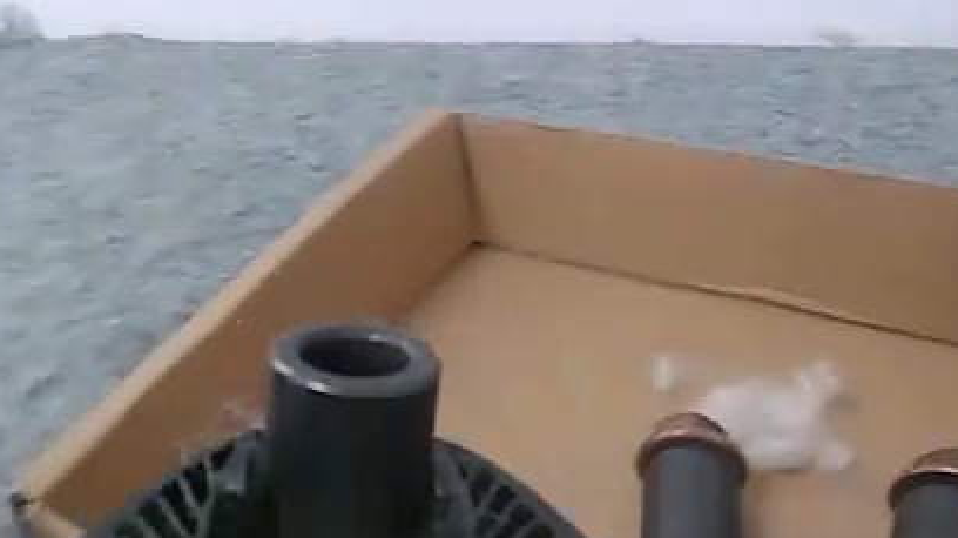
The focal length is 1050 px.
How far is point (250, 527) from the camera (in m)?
0.112
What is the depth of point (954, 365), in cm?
23.6
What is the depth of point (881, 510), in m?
0.205
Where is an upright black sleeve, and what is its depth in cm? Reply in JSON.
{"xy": [348, 480], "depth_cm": 10.8}
